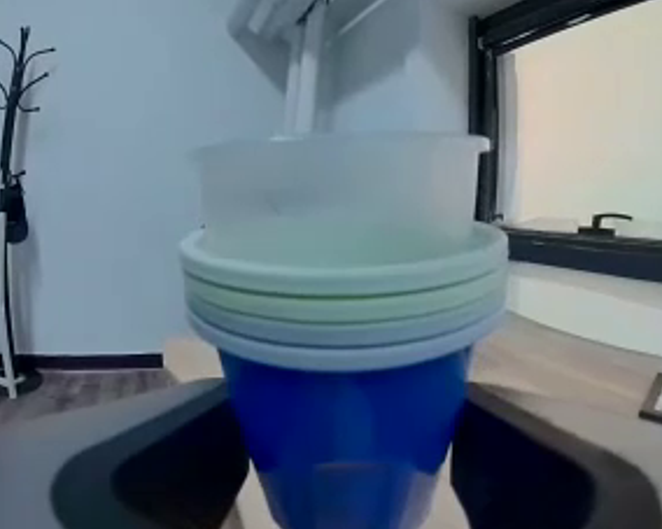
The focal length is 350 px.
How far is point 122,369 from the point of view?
6.060 feet

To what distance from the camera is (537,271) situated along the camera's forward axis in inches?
42.06

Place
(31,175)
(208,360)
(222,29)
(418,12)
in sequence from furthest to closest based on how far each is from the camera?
(222,29) → (31,175) → (418,12) → (208,360)

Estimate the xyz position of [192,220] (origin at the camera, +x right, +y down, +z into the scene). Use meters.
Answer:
(-0.764, -0.229, 1.857)

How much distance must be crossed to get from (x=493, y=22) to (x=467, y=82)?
270mm

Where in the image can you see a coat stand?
(15, 208)

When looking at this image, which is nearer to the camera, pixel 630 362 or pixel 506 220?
pixel 630 362

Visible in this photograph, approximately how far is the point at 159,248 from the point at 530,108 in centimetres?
186.2

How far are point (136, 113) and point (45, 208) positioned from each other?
26.74 inches

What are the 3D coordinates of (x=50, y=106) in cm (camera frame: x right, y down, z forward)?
(-144.0, -73.9, 139.8)

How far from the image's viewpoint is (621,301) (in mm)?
816

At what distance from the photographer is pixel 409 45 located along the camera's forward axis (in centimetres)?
113.1

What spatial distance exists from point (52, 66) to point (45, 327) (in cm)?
135.9

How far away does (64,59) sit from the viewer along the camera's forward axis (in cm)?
137.4

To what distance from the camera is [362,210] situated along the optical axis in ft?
0.18

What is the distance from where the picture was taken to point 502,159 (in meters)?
1.18

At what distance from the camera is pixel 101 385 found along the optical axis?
1.67 m

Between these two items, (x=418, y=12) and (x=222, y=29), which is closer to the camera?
(x=418, y=12)
